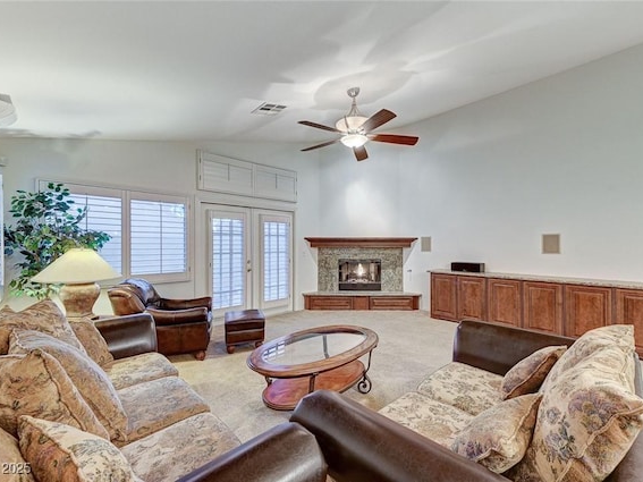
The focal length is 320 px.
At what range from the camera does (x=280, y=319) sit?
5.78m

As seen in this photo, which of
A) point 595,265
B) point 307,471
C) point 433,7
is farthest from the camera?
point 595,265

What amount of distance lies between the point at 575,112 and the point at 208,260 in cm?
584

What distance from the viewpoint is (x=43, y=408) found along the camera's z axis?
108 cm

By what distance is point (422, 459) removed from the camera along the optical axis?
1.02 m

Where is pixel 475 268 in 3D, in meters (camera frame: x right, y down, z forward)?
(2.54, 0.44, 5.24)

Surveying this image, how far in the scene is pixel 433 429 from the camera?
1527 millimetres

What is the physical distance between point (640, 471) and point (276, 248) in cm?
574

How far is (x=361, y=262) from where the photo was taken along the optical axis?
677cm

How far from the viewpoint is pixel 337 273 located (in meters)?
6.77

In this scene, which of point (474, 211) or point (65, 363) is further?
point (474, 211)

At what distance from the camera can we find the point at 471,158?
5562mm

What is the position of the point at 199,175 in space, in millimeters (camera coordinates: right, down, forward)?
(-1931, -1043, 5160)

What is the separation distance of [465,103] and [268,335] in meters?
5.01

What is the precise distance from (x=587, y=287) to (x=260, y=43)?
4.55 metres

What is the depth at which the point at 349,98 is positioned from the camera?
420 cm

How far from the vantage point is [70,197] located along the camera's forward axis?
13.2 feet

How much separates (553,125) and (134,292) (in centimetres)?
596

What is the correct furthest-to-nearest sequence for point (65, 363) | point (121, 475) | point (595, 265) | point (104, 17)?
point (595, 265), point (104, 17), point (65, 363), point (121, 475)

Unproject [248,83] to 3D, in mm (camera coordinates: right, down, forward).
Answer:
(-720, -1574, 3239)

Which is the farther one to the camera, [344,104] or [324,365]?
[344,104]

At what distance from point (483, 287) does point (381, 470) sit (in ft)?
14.9

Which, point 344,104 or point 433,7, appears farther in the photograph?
point 344,104
